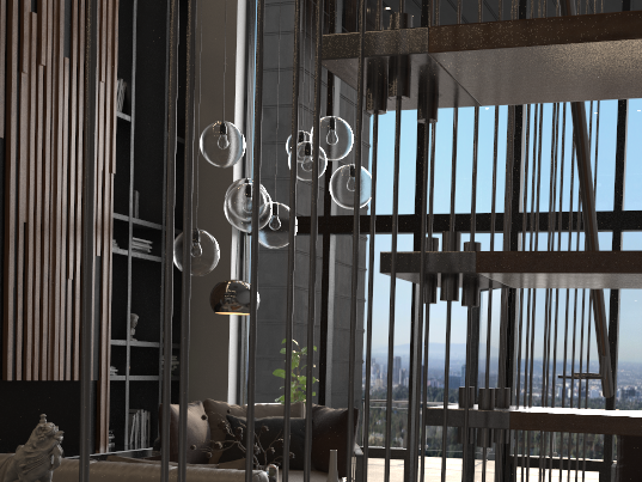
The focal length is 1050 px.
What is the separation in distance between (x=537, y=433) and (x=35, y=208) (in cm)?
435

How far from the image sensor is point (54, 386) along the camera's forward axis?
314 inches

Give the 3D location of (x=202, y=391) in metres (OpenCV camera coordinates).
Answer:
(-1.09, 1.38, 9.65)

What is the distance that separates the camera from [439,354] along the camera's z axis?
2700 cm

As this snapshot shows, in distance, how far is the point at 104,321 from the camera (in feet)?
27.2

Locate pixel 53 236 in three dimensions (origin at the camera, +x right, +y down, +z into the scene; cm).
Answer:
(-191, -1, 779)

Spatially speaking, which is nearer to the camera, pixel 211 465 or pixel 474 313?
pixel 211 465

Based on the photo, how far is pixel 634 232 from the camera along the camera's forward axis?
8560 millimetres

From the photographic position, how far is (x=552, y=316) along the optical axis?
8732 millimetres

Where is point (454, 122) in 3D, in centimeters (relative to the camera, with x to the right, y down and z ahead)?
(19, -16, 151)

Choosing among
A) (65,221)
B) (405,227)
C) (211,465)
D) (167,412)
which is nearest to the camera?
(167,412)

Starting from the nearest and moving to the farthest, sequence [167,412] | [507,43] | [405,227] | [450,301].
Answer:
[167,412]
[507,43]
[450,301]
[405,227]

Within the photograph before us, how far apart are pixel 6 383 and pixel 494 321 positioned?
408cm

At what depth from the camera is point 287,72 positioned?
9985mm

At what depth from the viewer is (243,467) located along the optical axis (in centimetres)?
362

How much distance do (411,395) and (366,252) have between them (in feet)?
4.44

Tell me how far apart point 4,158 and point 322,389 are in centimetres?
343

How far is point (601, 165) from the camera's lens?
28.7ft

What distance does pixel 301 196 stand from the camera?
385 inches

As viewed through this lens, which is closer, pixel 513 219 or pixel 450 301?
pixel 450 301

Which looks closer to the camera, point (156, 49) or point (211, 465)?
point (211, 465)

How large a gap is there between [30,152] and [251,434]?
6997 millimetres

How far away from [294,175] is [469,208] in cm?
813
